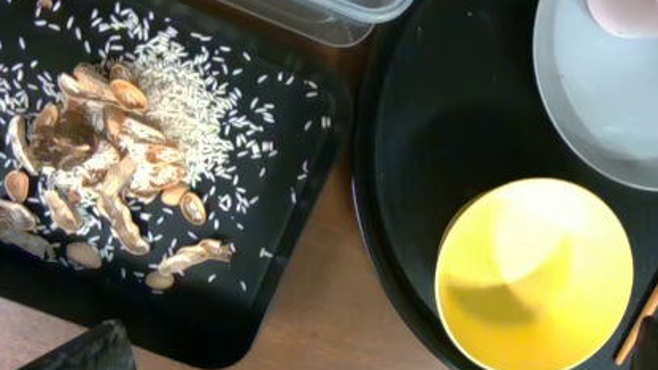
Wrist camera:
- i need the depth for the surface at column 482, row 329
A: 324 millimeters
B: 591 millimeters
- A
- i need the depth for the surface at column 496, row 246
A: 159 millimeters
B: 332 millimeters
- B
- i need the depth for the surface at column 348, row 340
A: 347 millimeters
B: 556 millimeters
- A
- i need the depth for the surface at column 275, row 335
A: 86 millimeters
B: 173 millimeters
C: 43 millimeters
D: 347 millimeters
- D
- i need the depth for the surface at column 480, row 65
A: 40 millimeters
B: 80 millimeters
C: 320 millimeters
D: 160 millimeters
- C
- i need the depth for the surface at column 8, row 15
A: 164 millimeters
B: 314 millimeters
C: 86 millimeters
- B
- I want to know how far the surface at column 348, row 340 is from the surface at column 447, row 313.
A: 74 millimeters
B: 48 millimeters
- A
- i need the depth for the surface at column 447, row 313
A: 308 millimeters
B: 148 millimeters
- A
